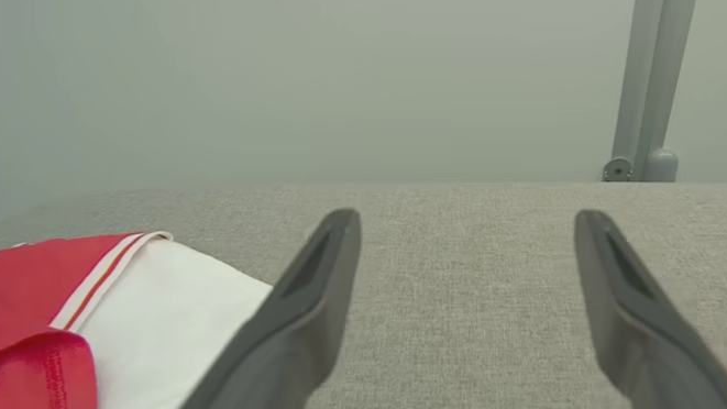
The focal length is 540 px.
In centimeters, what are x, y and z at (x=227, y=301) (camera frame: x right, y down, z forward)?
(-6.5, 4.8, 27.7)

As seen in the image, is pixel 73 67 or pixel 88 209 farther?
pixel 73 67

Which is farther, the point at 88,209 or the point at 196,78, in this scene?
the point at 196,78

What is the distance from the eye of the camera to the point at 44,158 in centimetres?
77.7

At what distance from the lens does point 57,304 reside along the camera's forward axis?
0.941ft

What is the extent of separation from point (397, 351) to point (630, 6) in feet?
1.651

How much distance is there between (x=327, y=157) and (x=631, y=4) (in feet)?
1.333

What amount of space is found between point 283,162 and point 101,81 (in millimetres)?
233

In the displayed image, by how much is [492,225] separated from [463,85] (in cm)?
34.7

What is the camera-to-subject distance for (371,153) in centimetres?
69.5

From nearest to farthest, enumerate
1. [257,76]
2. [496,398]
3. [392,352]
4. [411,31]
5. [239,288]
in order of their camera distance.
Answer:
[496,398]
[392,352]
[239,288]
[411,31]
[257,76]

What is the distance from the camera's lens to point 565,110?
62.2 cm

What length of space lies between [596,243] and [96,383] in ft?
0.708

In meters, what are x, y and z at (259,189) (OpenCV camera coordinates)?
(-0.073, -0.011, 0.400)

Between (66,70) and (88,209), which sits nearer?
(88,209)

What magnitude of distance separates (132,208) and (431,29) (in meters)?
0.368

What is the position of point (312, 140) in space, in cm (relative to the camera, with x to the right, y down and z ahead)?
(-6.1, -8.2, 69.8)

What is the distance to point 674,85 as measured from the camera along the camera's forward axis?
0.594 m

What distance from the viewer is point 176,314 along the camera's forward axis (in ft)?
0.900

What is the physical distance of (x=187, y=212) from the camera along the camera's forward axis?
1.244 ft

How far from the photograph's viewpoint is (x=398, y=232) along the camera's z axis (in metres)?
0.324

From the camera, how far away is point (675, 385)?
0.064m

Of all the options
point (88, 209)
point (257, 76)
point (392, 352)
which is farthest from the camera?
point (257, 76)
